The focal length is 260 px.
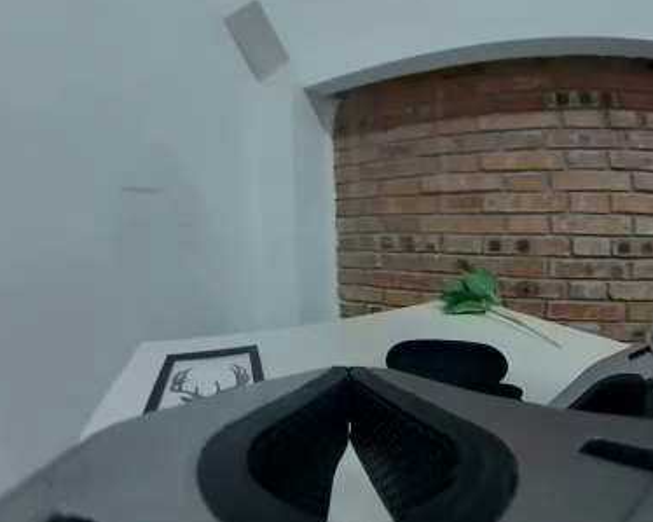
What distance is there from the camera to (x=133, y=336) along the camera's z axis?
0.518 metres

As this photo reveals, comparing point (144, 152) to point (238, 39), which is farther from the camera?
point (238, 39)

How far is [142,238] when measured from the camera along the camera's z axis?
530 millimetres

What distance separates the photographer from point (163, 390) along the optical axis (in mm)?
315

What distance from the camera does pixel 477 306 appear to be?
0.541 m

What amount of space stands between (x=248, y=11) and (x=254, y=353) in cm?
89.8

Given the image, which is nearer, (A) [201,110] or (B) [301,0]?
(A) [201,110]

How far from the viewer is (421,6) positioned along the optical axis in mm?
504

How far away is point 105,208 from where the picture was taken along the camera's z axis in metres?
0.455

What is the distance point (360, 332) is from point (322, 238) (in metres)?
0.424

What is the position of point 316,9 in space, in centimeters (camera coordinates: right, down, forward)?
(-4.6, -83.2, 65.7)

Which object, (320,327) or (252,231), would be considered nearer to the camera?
(320,327)

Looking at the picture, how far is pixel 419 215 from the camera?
756mm

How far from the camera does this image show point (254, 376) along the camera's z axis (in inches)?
14.24

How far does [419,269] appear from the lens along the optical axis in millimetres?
779

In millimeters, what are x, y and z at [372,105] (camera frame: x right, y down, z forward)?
(150, -518, 780)

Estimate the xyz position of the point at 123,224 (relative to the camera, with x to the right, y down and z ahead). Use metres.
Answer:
(-0.439, -0.071, 0.491)

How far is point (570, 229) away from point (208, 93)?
106.0 centimetres

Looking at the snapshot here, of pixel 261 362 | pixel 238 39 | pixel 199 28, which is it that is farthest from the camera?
pixel 238 39

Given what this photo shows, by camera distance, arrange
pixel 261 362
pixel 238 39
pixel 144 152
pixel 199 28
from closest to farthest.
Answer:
pixel 261 362 → pixel 144 152 → pixel 199 28 → pixel 238 39

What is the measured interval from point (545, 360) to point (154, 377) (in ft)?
1.965

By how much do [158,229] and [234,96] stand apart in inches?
18.08

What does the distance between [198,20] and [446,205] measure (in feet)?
2.989
